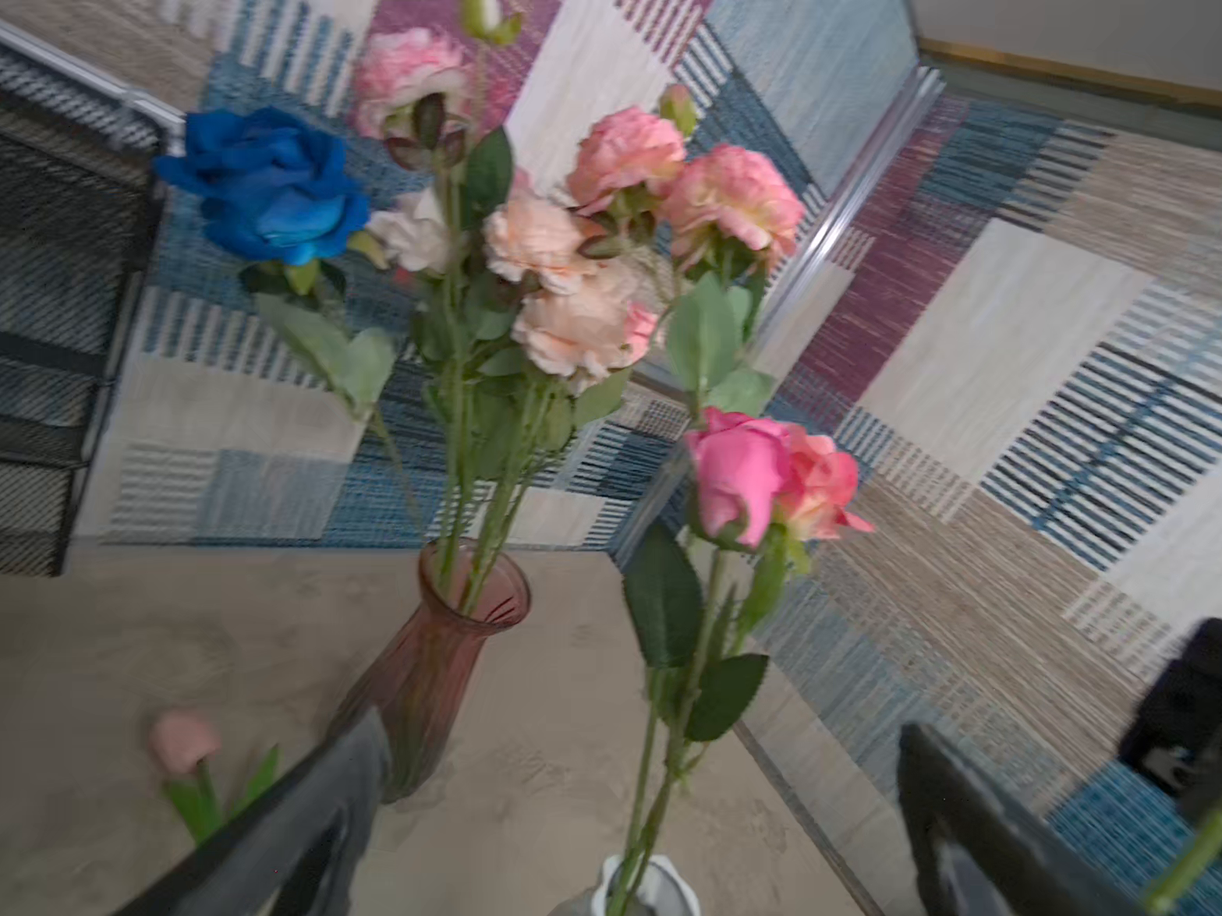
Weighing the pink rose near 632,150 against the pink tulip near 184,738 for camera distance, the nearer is the pink rose.
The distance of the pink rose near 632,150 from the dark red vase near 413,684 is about 40.2 centimeters.
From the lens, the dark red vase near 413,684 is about 42.7 centimeters away.
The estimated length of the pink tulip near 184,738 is 4.8 centimeters.
